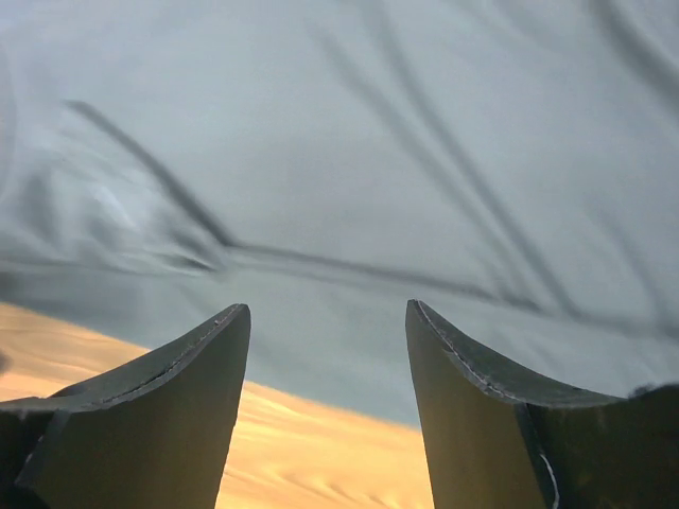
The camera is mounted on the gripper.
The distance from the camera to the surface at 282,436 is 11.8 inches.
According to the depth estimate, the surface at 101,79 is 10.9 inches from the camera.
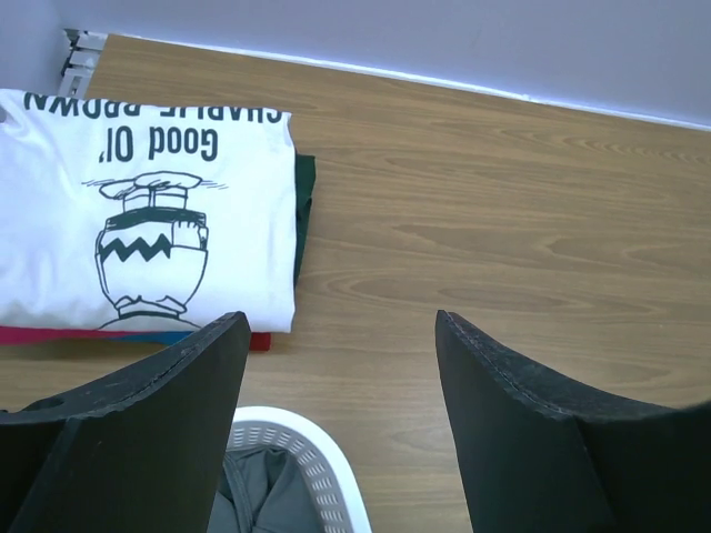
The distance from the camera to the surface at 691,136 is 25.4 inches.
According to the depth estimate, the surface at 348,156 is 20.4 inches from the camera.
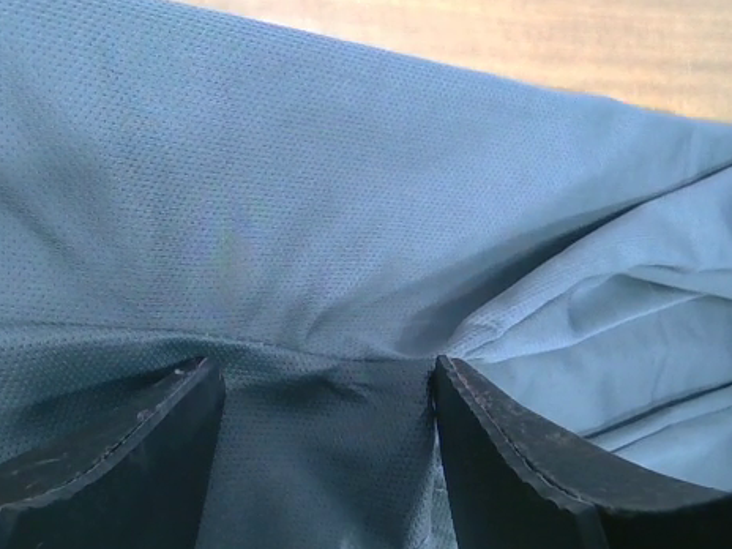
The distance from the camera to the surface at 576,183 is 8.4 inches.
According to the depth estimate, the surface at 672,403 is 9.7 inches from the camera.
